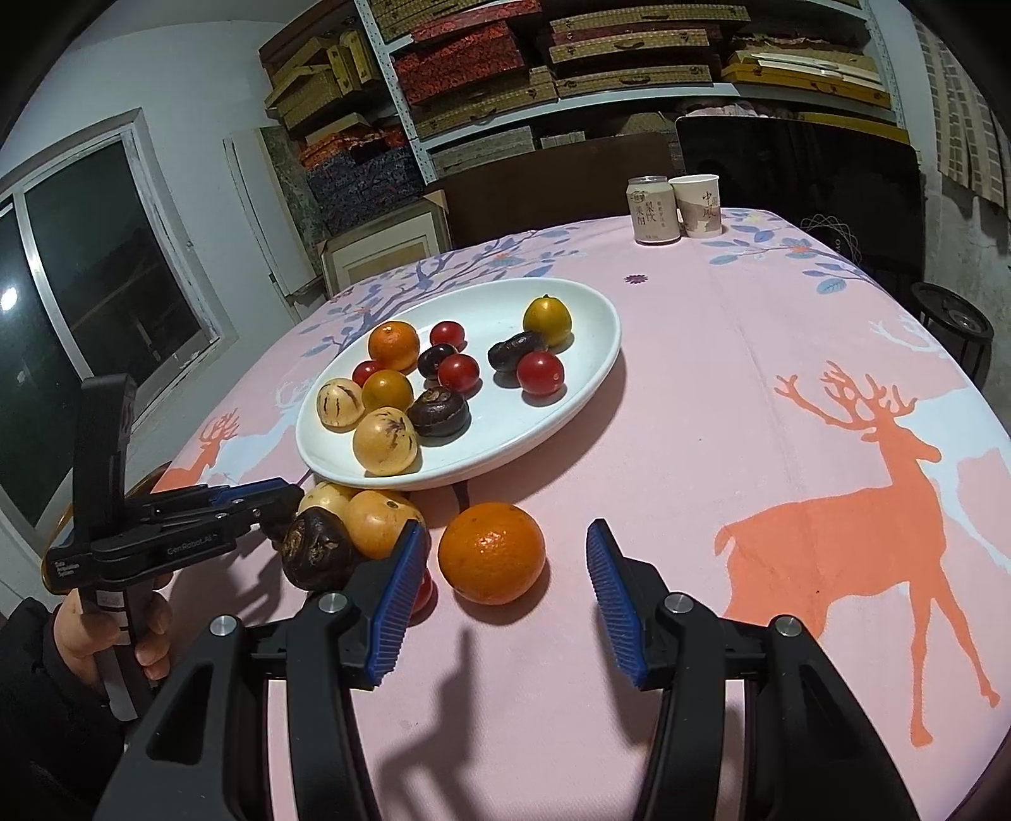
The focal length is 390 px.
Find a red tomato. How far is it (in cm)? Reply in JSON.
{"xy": [538, 372], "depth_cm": 23.8}
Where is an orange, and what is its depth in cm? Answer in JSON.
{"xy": [493, 545], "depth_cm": 14.4}
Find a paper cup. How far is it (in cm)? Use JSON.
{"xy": [696, 192], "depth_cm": 39.2}
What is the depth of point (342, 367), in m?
0.341
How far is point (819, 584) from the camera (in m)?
0.115
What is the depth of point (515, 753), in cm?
10.9
